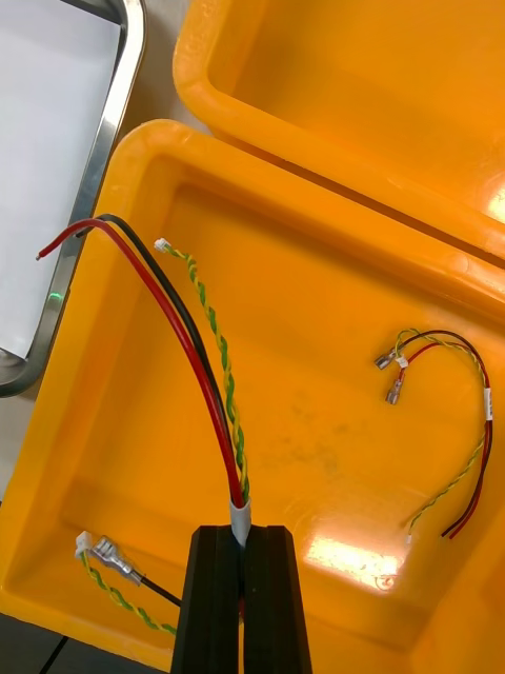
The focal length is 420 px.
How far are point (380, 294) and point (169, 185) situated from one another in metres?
0.146

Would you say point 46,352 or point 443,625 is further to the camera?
point 443,625

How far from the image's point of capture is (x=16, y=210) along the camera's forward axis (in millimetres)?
259

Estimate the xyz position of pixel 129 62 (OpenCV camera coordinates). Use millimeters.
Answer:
(-59, -143, 214)

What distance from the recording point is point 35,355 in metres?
0.260

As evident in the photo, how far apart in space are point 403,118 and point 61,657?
0.539 metres

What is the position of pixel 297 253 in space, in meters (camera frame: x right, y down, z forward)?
(0.034, -0.053, 0.263)

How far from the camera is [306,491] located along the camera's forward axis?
301 mm

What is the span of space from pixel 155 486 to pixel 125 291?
149 mm

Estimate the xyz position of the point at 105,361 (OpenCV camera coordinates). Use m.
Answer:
(-0.090, 0.016, 0.271)

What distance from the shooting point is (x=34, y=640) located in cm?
38.4

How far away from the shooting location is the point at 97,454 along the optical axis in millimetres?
300

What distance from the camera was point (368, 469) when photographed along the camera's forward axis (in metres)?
0.296

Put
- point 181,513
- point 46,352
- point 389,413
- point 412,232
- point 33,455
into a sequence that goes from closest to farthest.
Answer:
point 412,232
point 33,455
point 46,352
point 389,413
point 181,513

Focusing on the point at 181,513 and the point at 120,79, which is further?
the point at 181,513

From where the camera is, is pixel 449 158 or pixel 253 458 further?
pixel 253 458

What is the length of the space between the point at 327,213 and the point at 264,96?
9.9 cm

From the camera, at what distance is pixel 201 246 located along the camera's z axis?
264mm

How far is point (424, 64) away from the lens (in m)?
0.237

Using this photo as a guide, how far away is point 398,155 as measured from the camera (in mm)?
248

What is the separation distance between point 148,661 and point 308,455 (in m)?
0.165

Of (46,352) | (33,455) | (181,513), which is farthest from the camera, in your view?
(181,513)

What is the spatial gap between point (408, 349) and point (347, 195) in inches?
4.91
